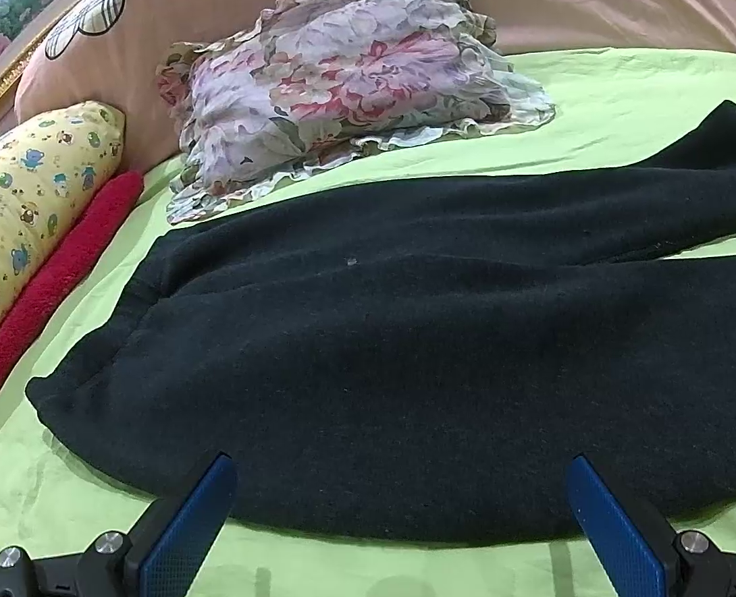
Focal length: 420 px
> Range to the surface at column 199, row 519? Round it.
0.09 meters
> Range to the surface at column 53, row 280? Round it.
0.45 meters
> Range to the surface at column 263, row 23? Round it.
0.48 meters
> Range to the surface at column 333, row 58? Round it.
0.45 meters
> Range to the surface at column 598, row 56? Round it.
0.49 meters
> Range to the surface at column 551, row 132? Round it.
0.41 meters
